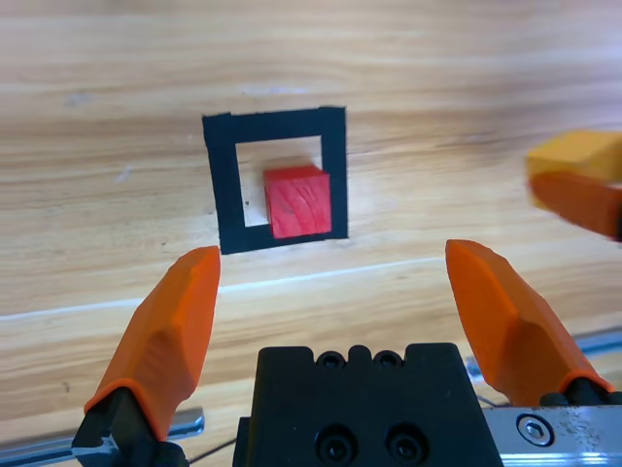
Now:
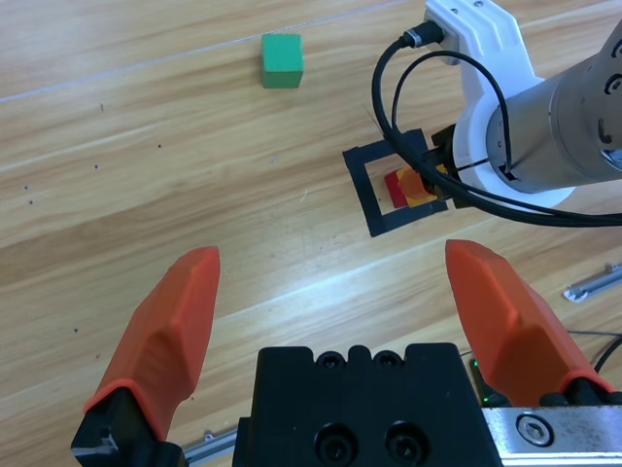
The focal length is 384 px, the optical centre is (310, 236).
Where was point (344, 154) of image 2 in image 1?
[204, 122]
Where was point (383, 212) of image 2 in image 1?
[248, 223]
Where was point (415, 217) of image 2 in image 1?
[295, 241]
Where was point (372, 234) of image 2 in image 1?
[224, 251]
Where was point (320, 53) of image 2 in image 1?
out of view
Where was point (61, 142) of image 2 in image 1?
out of view
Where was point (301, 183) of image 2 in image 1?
[123, 152]
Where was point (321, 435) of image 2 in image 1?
on the gripper
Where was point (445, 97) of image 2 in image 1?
[402, 65]
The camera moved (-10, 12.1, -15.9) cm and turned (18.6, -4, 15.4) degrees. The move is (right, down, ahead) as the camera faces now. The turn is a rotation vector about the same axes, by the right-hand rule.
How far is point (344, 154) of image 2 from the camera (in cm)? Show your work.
In image 1: (204, 122)
Lens distortion: small
Without the rotation = (204, 122) rotated by (-18.6, 4, -15.4) degrees = (226, 276)
Shift in y = 276 - 154 = 122 px
Pixels from centre = 276 - 236 = 40 px
Depth = (focal length * move down - pixels from centre * move ahead) / shift = (384 * 12.1 - 40 * (-15.9)) / 122 = (4646.4 - (-636)) / 122 = 5282.4 / 122 = 43.3 cm
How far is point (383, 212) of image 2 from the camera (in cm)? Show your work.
In image 1: (248, 223)
Lens distortion: small
Without the rotation = (248, 223) rotated by (-18.6, 4, -15.4) degrees = (289, 363)
Shift in y = 363 - 212 = 151 px
Pixels from centre = 363 - 236 = 127 px
Depth = (focal length * move down - pixels from centre * move ahead) / shift = (384 * 12.1 - 127 * (-15.9)) / 151 = (4646.4 - (-2019.3)) / 151 = 6665.7 / 151 = 44.1 cm
